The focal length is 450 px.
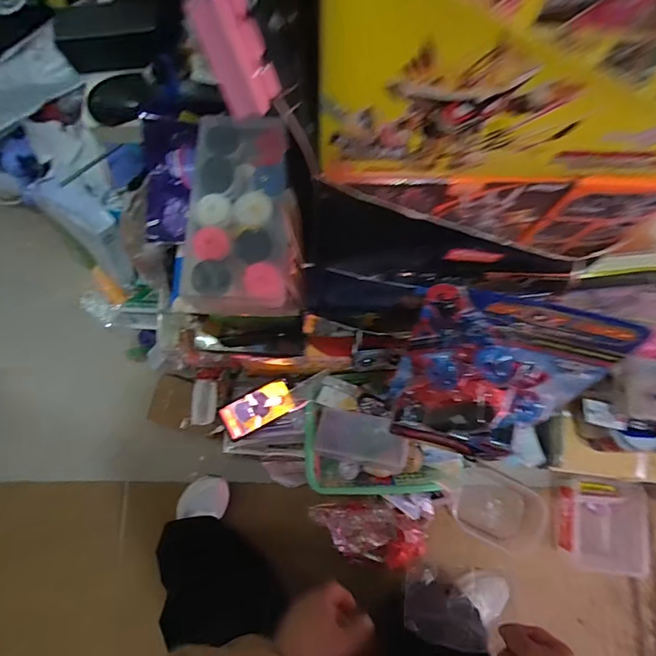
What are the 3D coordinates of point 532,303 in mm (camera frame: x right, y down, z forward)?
(158, -19, 350)

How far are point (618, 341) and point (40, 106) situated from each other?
117.6 cm

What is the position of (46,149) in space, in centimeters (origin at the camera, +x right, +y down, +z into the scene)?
(-65.2, -41.3, 104.7)

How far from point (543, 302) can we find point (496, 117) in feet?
0.609

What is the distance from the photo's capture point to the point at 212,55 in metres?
0.165

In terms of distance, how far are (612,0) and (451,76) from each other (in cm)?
5.8

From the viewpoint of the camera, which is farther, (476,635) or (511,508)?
(511,508)

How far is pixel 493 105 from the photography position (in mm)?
199

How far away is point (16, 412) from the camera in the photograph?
1.340 meters

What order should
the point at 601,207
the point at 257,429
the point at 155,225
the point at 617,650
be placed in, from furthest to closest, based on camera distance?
the point at 617,650, the point at 257,429, the point at 155,225, the point at 601,207

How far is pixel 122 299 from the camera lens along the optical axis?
1.088m

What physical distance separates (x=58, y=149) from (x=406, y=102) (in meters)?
1.136

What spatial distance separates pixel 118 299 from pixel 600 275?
100.5 centimetres

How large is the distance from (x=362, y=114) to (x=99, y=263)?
1012 millimetres

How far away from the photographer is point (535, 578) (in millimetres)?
1057

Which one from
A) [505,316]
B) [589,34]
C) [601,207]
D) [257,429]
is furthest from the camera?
[257,429]

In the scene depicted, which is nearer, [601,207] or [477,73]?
[477,73]

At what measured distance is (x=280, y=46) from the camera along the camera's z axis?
20.0 centimetres

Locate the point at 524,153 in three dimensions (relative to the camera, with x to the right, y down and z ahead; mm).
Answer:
(100, -89, 231)

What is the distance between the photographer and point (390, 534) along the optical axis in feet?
3.244

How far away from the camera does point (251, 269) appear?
391 millimetres

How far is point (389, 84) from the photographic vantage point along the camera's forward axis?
188 millimetres

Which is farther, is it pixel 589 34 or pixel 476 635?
pixel 476 635
